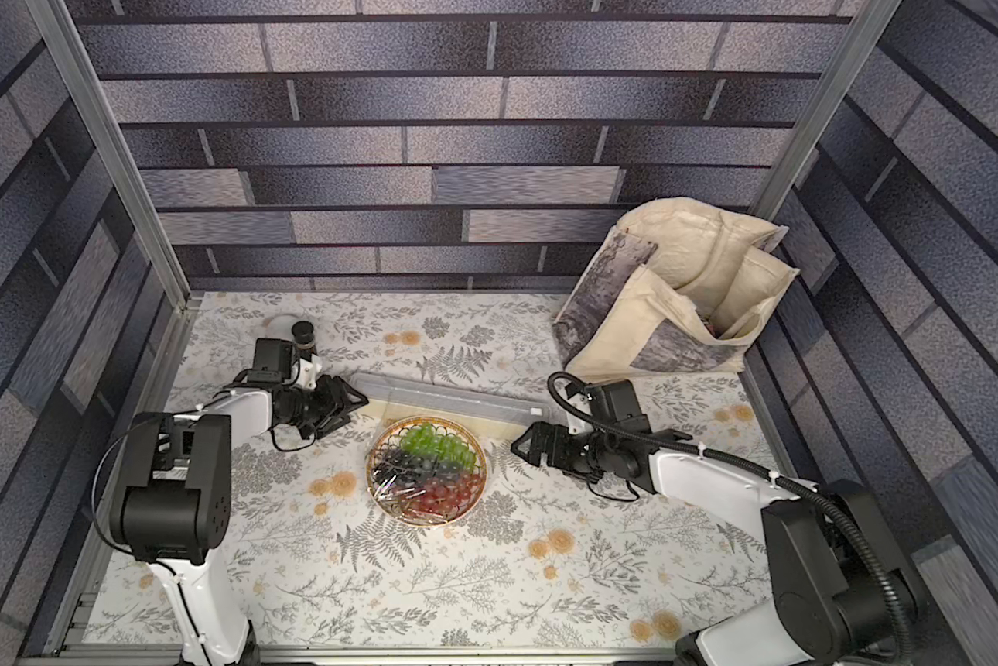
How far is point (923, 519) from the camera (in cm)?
75.6
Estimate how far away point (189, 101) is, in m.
0.938
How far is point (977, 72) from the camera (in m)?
0.677
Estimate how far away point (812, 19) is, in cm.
85.1
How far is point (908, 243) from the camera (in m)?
0.775
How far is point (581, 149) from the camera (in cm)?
102.5
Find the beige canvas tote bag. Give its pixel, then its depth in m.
(678, 286), 1.091 m
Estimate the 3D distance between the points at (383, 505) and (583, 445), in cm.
32.8
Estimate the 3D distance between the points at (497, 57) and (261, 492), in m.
0.811
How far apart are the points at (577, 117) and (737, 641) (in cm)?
80.9
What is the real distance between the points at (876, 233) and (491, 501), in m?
0.709
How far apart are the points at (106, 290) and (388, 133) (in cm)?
57.2
